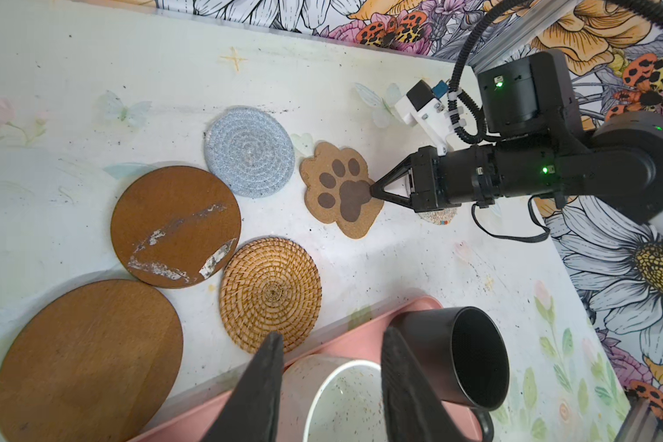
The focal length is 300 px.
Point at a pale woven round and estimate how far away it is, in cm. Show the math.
Pixel: (272, 279)
Endpoints: (220, 295), (321, 295)
Size in the image = 321 - 220 = 101 px
Real size ≈ 10.4 cm
Distance from the camera = focal length * real size / size in the image = 300 * 10.4 / 101 = 30.9 cm
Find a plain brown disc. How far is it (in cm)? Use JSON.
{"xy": [87, 374], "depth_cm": 21.5}
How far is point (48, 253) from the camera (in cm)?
23.5
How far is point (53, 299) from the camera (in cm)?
22.8
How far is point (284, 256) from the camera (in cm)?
32.2
